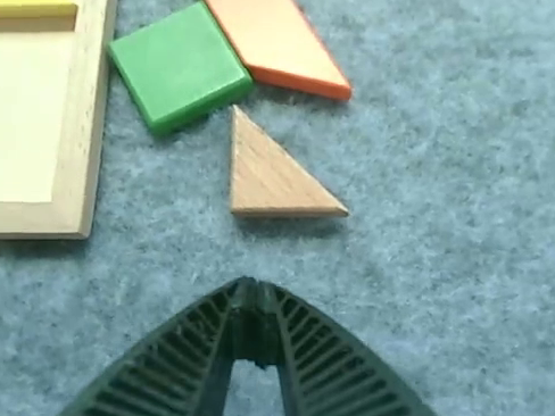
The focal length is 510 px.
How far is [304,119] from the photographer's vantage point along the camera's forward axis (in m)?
0.169

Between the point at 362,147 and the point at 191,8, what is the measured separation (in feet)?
0.241

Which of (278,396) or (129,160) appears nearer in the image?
(278,396)

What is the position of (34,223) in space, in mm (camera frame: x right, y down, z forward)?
(-71, 4, 153)

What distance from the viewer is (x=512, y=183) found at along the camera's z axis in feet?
0.527

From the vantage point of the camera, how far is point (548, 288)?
0.152 metres

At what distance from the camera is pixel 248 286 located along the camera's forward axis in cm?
12.4

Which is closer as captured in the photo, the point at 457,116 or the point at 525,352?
the point at 525,352

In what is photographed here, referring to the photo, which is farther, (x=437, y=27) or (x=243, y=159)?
(x=437, y=27)

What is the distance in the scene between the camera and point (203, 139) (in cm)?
16.7

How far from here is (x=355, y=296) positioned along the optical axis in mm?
153

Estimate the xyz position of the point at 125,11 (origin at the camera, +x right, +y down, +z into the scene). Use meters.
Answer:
(-0.054, -0.070, 0.182)

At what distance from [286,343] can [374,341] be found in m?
0.055

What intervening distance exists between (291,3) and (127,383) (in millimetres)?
131

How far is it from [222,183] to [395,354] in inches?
2.88

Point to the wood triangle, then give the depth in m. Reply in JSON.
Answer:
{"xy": [271, 174], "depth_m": 0.154}

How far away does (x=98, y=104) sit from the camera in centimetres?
16.5

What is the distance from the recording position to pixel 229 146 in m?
0.166
